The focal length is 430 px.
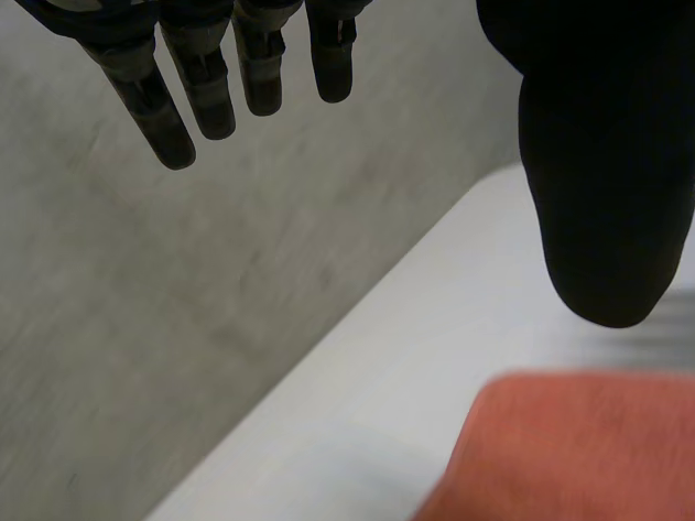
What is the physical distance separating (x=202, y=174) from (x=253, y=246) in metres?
0.125

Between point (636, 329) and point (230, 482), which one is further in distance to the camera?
point (230, 482)

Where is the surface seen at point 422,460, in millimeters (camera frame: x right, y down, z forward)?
(60, 161, 343)

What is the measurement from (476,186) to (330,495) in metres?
0.698

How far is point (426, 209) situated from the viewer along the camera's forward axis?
84.1cm

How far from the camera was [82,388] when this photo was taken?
51.2 centimetres

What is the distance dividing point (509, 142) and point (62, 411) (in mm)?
979

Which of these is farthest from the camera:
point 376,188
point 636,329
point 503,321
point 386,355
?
point 376,188

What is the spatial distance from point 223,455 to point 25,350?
26.3cm

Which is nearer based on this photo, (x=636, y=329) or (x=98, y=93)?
(x=636, y=329)

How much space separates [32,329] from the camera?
492 mm

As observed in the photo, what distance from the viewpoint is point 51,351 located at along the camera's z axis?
1.637 feet

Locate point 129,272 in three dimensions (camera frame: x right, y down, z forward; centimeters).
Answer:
(-28.0, 1.6, 55.2)

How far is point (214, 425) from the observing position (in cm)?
59.0

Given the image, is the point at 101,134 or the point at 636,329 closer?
the point at 636,329

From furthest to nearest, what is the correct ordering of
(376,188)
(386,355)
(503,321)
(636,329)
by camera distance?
(376,188) → (386,355) → (503,321) → (636,329)

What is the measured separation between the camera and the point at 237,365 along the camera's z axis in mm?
615

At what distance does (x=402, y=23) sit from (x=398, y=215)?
0.386 metres

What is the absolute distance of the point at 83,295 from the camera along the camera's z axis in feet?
1.713

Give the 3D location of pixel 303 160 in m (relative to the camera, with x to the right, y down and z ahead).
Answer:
(-0.071, -0.163, 0.704)

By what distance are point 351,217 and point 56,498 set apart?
550 millimetres

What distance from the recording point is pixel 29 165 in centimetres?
50.5

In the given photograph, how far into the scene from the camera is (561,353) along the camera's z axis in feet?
1.163
